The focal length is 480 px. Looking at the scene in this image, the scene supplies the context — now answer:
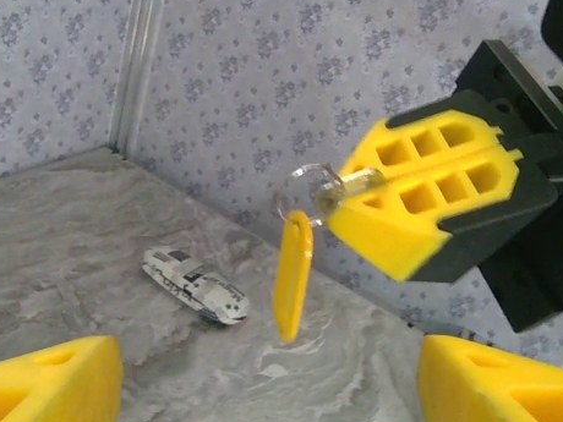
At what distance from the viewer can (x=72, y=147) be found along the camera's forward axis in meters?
0.883

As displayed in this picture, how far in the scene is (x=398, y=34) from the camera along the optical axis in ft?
2.291

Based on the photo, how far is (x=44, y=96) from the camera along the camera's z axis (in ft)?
2.510

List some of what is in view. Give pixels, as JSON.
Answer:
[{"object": "ring", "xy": [312, 187]}]

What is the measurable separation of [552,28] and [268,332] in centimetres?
54.6

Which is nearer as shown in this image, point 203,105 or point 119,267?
point 119,267

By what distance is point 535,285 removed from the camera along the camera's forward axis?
7.38 inches

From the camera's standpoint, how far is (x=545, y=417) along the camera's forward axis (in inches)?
2.94

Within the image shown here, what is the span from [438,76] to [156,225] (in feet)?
1.594

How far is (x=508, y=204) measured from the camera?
156 mm

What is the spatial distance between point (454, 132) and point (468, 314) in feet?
2.264

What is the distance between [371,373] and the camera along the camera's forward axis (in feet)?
2.109

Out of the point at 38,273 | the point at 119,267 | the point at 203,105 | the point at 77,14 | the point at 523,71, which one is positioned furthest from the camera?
the point at 203,105

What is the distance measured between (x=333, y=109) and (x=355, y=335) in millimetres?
352

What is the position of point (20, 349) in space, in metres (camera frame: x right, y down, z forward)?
(-0.276, 0.146, 0.503)

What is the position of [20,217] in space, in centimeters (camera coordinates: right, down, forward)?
(-37.5, 0.9, 67.4)

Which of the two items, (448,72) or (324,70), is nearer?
(448,72)

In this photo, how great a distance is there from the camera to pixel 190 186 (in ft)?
3.140
